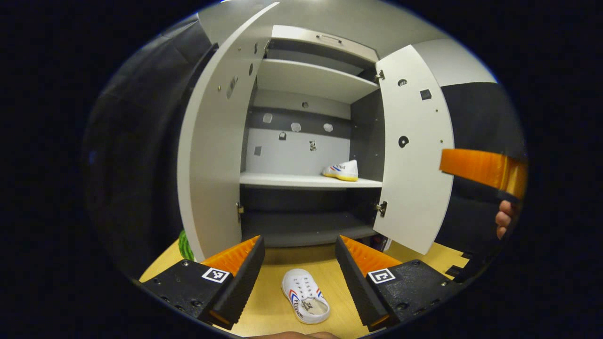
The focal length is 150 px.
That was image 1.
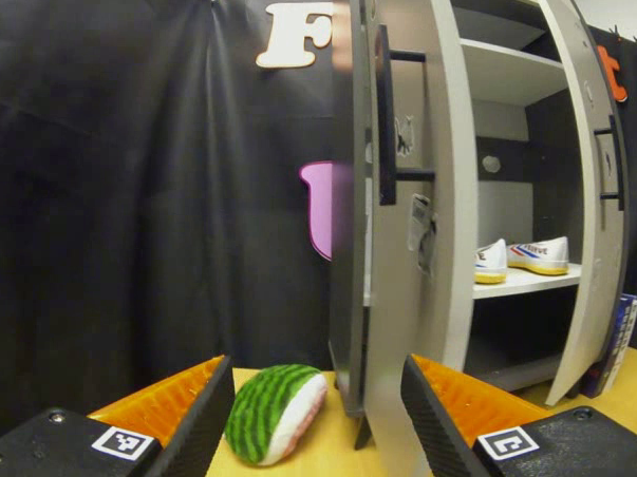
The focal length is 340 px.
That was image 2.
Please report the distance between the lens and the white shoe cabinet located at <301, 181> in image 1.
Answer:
Looks like 15.6 inches.
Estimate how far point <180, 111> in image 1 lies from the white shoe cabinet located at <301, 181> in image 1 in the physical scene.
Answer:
It comes to 33.8 inches.
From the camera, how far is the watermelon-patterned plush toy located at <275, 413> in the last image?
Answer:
Around 17.8 inches.
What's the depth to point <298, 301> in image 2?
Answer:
About 36.9 inches.
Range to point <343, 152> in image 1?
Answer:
Roughly 28.3 inches.
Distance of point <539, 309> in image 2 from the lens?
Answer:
27.0 inches from the camera.
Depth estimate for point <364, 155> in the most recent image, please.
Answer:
That's 16.8 inches.
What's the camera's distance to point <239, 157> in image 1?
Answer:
I'd say 13.4 inches.
